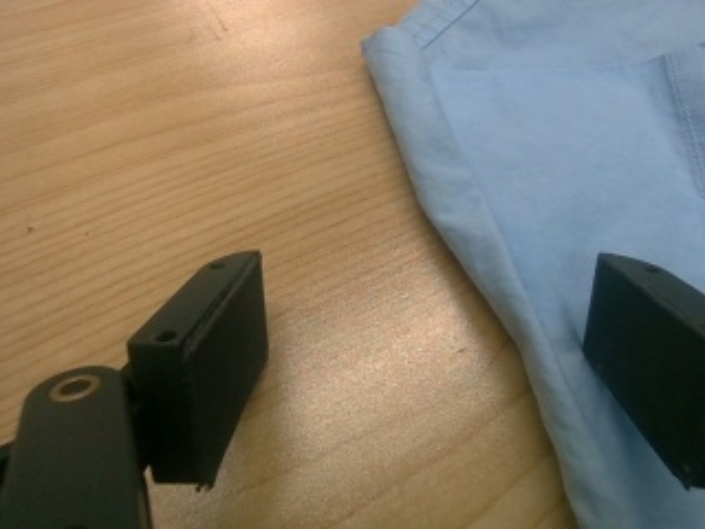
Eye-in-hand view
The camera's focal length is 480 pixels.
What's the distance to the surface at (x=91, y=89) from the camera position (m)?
0.150 m

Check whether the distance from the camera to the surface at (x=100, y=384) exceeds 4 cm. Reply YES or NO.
YES

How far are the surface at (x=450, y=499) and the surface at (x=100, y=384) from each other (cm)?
6.5 cm

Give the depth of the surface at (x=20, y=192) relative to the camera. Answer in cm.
13.1 cm

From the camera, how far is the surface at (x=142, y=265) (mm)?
119 mm

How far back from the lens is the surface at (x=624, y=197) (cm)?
10.5 cm

